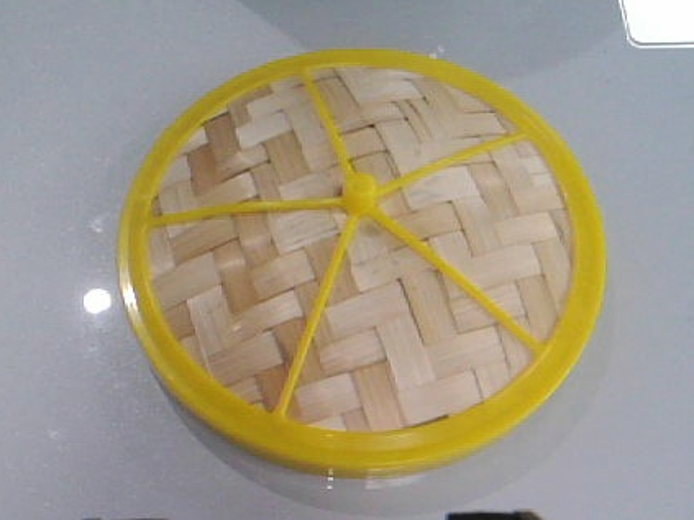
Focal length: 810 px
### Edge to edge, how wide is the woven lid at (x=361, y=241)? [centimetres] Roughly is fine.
I'd say 21 centimetres.

